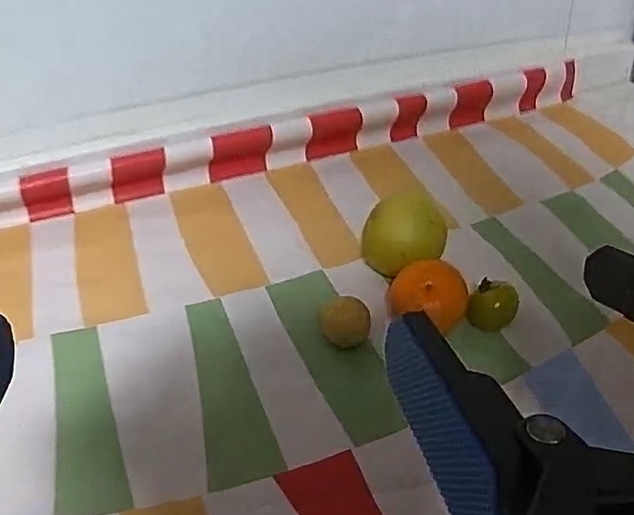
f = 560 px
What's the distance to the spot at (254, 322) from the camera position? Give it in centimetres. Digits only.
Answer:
30.2
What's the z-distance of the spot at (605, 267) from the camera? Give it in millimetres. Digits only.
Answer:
159
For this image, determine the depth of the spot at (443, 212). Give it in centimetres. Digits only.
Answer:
37.8
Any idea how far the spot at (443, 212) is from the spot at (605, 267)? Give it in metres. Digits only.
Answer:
0.221
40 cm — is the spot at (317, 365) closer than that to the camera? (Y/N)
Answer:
Y
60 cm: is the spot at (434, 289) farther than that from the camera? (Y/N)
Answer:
N
